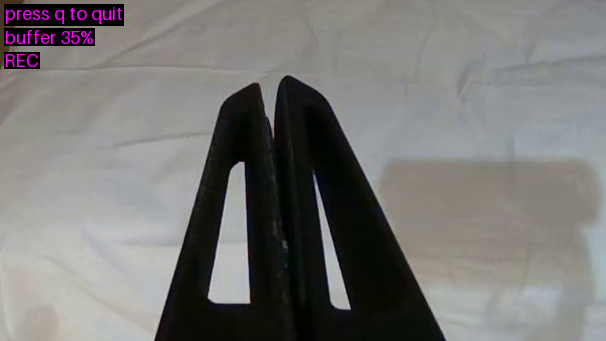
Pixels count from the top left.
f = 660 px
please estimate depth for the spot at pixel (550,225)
0.461 metres.
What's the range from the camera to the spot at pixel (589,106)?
It's about 0.525 metres away.
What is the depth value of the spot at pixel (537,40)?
It's about 0.578 metres away.
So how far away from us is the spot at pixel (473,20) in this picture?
I'd say 0.590 metres.
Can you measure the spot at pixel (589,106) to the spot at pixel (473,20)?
~0.125 metres
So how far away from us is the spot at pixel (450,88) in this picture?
It's 0.526 metres away.
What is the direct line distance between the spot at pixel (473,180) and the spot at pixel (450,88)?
Just about 0.088 metres.
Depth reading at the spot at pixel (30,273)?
It's about 0.444 metres away.
